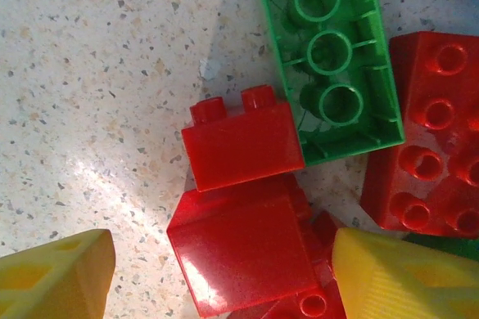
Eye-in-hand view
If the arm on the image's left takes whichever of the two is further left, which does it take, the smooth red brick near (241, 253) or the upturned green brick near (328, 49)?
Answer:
the smooth red brick
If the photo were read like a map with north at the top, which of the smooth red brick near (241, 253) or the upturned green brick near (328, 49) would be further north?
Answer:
the upturned green brick
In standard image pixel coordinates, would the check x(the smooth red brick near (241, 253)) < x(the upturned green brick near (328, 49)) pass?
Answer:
yes
